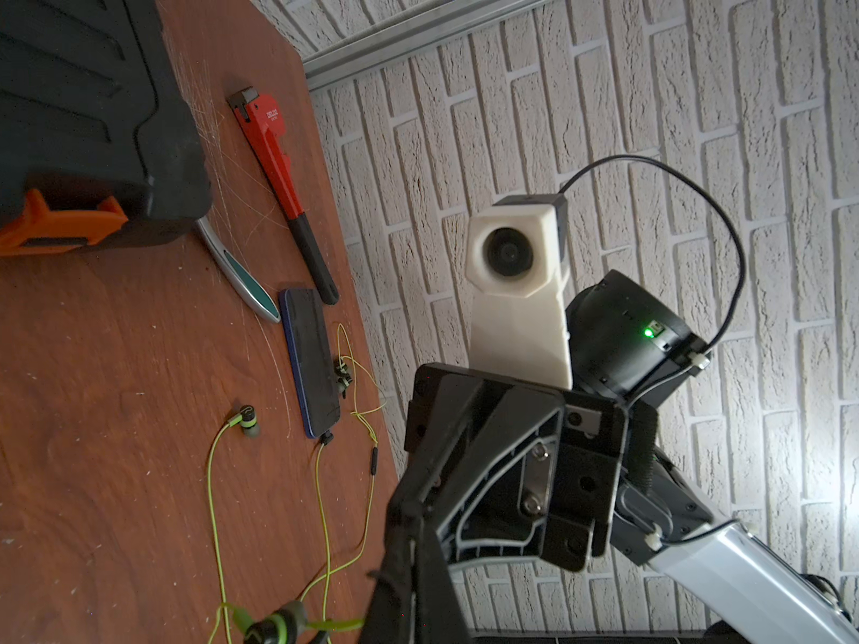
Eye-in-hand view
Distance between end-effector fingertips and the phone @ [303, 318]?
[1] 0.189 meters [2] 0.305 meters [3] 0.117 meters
[2] 0.305 meters
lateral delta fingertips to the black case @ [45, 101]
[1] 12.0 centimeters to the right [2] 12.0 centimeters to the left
[2] 12.0 centimeters to the left
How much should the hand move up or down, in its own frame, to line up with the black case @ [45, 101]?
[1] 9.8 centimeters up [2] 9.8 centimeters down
[1] 9.8 centimeters up
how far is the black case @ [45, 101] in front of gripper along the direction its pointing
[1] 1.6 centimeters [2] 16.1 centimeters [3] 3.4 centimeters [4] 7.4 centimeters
[4] 7.4 centimeters
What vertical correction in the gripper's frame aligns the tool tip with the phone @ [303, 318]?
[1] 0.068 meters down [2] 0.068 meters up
[1] 0.068 meters down
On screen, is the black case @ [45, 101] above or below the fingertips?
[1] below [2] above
[2] above
